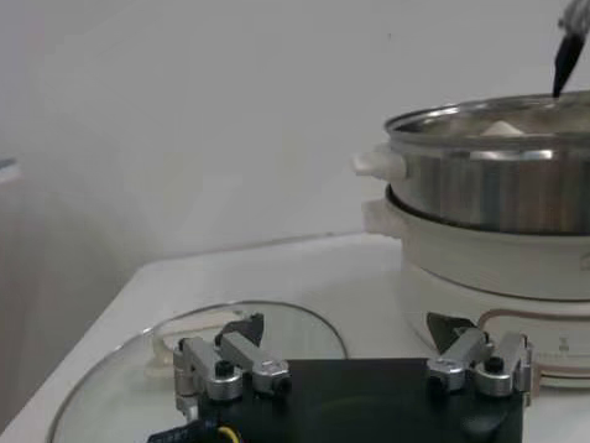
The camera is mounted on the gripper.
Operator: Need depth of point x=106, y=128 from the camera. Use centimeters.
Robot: 69.1 centimetres
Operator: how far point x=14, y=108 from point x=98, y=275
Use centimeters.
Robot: 30.8 centimetres
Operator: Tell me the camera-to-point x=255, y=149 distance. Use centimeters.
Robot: 70.2 centimetres
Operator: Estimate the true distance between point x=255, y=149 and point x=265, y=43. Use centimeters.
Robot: 16.6 centimetres
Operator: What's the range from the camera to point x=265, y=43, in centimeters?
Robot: 64.8 centimetres
